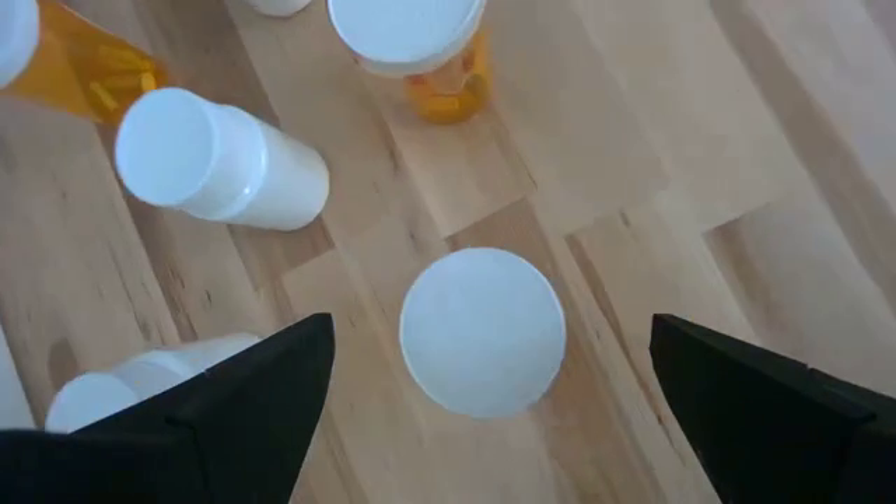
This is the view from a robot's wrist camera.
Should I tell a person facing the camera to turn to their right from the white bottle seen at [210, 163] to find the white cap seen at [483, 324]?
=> no
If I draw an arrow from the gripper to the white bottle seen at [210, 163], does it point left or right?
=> left
